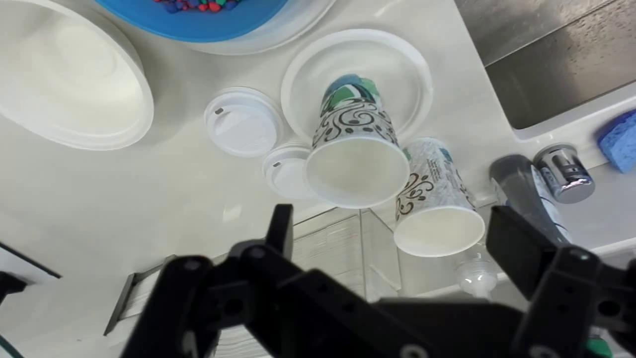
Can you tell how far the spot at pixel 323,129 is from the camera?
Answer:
12.2 inches, roughly.
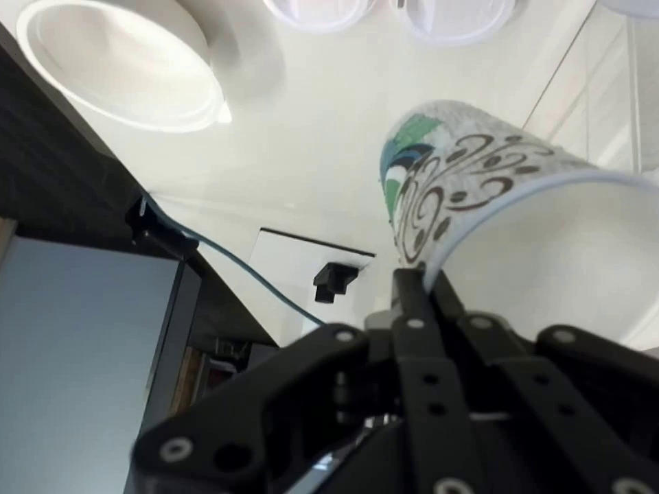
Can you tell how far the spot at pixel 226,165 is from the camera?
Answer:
25.4 inches, roughly.
